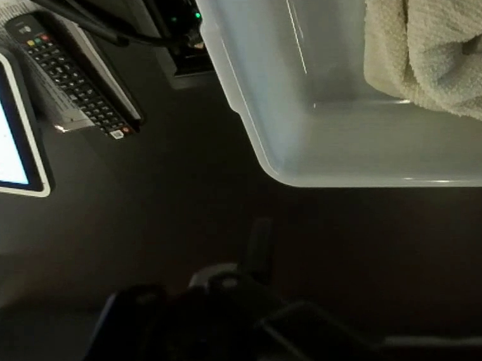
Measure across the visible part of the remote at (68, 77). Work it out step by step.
True size ≈ 17.7 cm
Endpoints: (19, 16), (119, 139)
Apparent size = sqrt((119 - 19)^2 + (139 - 16)^2) = 159 px
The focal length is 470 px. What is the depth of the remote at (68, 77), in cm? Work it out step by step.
Depth = focal length * true size / apparent size = 470 * 17.7 / 159 = 52.3 cm
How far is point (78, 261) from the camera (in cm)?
89.7
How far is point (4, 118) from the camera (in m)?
0.55
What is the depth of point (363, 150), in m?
0.46
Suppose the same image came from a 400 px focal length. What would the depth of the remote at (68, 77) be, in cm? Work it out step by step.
Depth = focal length * true size / apparent size = 400 * 17.7 / 159 = 44.5 cm
